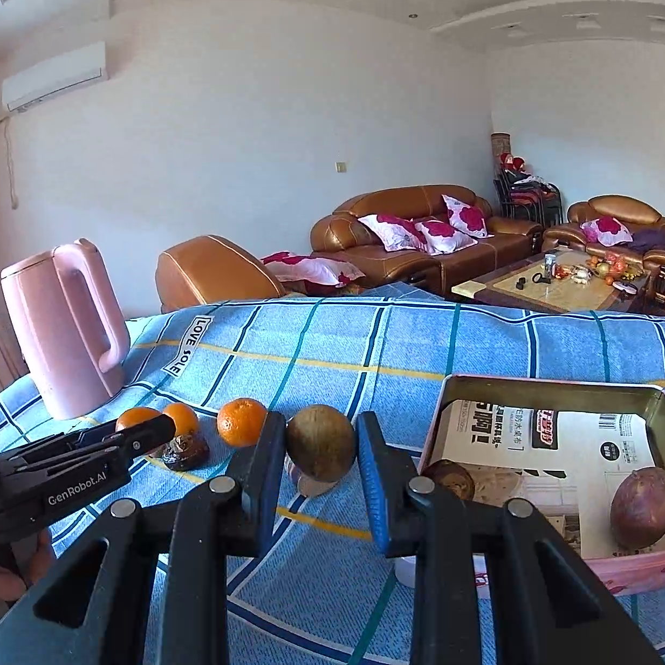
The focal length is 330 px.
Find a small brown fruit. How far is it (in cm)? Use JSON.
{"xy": [321, 437], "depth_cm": 11.1}
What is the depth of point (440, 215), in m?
2.683
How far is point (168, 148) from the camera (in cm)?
182.5
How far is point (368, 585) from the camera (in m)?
0.144
